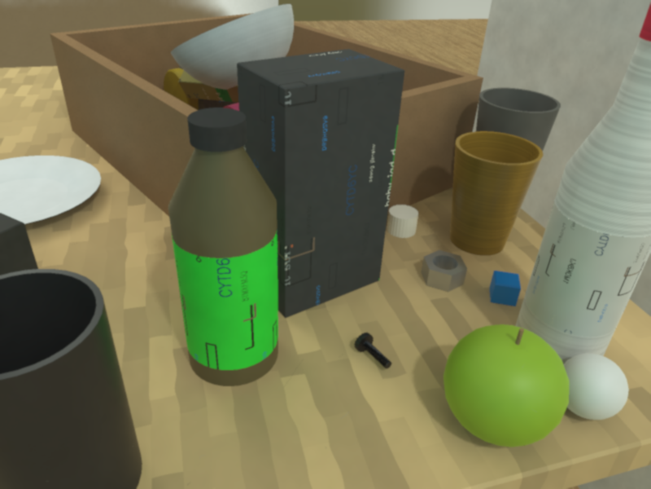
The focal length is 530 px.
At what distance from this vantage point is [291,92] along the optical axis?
309 mm

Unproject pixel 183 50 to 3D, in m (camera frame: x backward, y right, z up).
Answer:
(-0.525, -0.141, 0.192)

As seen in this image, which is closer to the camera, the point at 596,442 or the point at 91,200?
the point at 596,442

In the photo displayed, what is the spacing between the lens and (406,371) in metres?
0.361

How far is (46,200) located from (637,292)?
33.04 inches

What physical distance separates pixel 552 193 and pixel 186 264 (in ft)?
2.860

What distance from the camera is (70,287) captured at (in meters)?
0.253

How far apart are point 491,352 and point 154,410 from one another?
20.4cm

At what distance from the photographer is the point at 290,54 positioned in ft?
2.458

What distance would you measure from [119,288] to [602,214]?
348 millimetres

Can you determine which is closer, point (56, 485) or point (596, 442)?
point (56, 485)

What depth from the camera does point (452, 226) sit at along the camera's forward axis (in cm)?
49.1

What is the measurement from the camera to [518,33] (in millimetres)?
1037

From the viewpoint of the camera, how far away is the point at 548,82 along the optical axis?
973 millimetres

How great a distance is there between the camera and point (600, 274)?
12.31 inches

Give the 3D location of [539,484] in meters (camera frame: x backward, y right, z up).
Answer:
(-0.310, 0.125, -0.140)

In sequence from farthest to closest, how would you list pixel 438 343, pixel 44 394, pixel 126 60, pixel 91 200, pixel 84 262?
pixel 126 60 → pixel 91 200 → pixel 84 262 → pixel 438 343 → pixel 44 394
